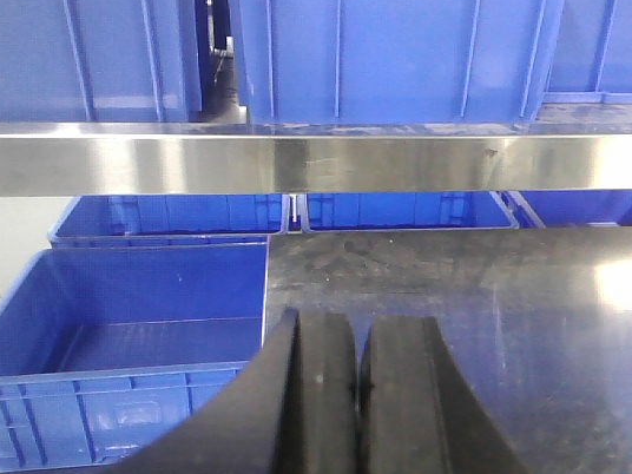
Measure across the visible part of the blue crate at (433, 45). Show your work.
True span ~ 31.4 cm
Edge pixels: (243, 45), (554, 45)
Span in pixels = 554 - 243 = 311 px
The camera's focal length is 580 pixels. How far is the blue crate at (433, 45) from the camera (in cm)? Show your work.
Distance = focal length * true span / span in pixels = 580 * 31.4 / 311 = 58.6 cm
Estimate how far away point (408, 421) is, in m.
0.08
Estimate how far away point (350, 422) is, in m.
0.09
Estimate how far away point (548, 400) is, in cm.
39.9
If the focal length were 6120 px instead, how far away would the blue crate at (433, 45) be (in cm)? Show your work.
Distance = focal length * true span / span in pixels = 6120 * 31.4 / 311 = 617.9 cm
